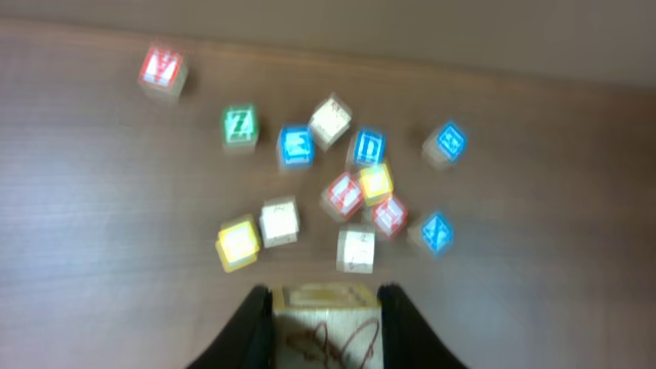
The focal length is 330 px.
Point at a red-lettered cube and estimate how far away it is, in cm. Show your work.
Pixel: (162, 70)
Opposite edges: (157, 91), (171, 49)
Apparent size = √((171 - 157)² + (91 - 49)²) = 44 px
Actual size ≈ 4.2 cm
Depth = focal length × actual size / apparent size = 330 × 4.2 / 44 = 31.5 cm
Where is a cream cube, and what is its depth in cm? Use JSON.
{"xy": [327, 327], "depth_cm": 8.1}
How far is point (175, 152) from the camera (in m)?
0.33
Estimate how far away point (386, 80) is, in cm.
39.1
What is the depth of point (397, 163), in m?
0.38
